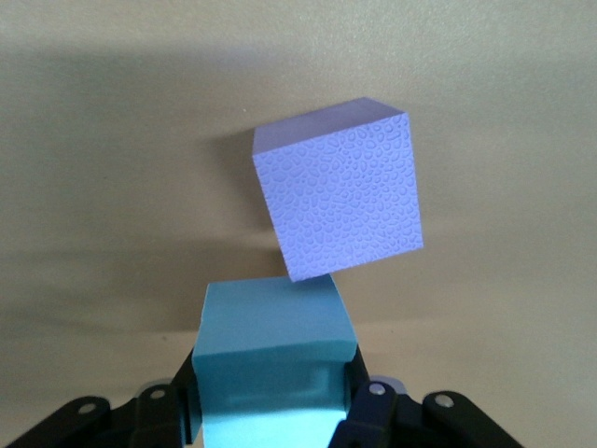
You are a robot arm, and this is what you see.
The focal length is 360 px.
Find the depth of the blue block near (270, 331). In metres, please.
0.141
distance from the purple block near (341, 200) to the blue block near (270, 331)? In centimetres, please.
5.8
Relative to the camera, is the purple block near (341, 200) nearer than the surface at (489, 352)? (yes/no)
yes
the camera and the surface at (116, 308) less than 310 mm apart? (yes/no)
yes
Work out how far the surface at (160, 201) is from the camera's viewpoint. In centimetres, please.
19.8
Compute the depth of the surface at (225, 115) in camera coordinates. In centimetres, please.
18.1
